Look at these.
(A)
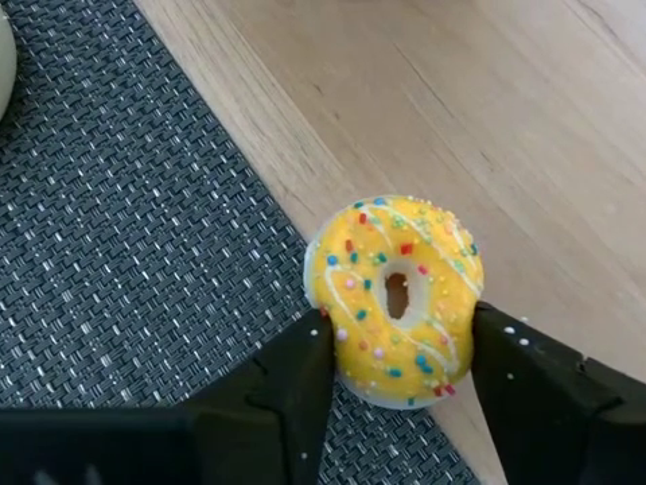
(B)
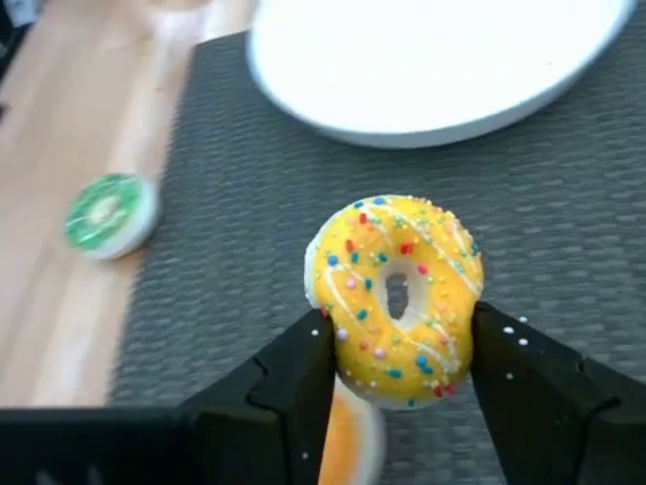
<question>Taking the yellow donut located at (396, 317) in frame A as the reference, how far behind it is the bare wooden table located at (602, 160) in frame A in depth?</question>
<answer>0.02 metres</answer>
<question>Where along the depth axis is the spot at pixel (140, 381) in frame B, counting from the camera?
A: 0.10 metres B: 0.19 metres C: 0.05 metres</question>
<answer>B</answer>
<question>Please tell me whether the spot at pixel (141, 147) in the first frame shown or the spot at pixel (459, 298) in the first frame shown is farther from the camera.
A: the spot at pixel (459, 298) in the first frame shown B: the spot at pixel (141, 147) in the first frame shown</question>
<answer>B</answer>
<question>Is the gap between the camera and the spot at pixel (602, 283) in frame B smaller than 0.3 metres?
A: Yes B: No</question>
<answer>A</answer>
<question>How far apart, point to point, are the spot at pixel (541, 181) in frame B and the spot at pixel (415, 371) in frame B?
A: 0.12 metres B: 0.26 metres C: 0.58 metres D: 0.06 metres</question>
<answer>A</answer>
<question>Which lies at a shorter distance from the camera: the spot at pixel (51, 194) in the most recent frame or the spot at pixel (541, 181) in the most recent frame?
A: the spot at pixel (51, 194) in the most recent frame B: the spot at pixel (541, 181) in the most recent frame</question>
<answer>B</answer>
